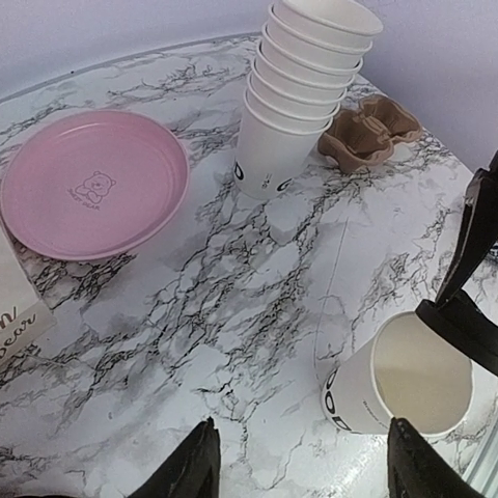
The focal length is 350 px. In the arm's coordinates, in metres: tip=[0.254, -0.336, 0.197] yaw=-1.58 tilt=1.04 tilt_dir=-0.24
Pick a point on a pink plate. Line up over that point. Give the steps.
Pink plate: at (91, 187)
Going straight down, the gripper lands at: (219, 446)
Error right in the image ≈ -0.158 m
Error up in the image ≈ 0.223 m
Image right, in the arm's axes = (cos(yaw), sin(yaw)) = (cos(-1.58), sin(-1.58)) = (-0.009, -1.000)
Image up, in the arm's axes = (-sin(yaw), cos(yaw)) = (1.000, -0.009)
Move = error right × image right + error up × image up = -0.158 × (-0.009, -1.000) + 0.223 × (1.000, -0.009) = (0.224, 0.156) m
Target = tip + move = (0.254, -0.336) + (0.224, 0.156) = (0.478, -0.180) m
Distance to move = √(0.224² + 0.156²) = 0.273 m
Already lined up (within 0.02 m)? 0.273 ≥ 0.02, so no
